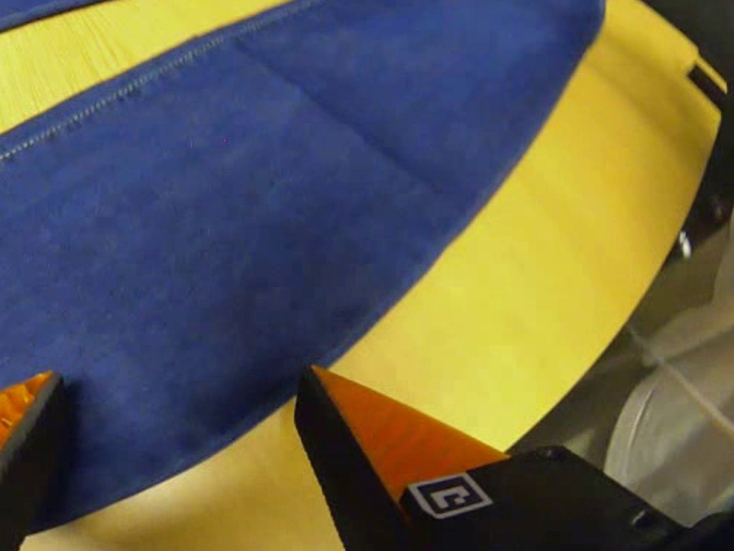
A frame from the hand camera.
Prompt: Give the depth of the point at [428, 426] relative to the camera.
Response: About 12.8 centimeters from the camera.

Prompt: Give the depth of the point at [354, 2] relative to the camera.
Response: About 29.8 centimeters from the camera.

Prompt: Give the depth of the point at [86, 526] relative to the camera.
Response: About 12.7 centimeters from the camera.

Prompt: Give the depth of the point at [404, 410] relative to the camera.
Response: About 13.7 centimeters from the camera.

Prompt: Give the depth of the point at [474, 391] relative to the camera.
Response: About 19.9 centimeters from the camera.

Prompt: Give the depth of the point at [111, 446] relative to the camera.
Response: About 14.1 centimeters from the camera.

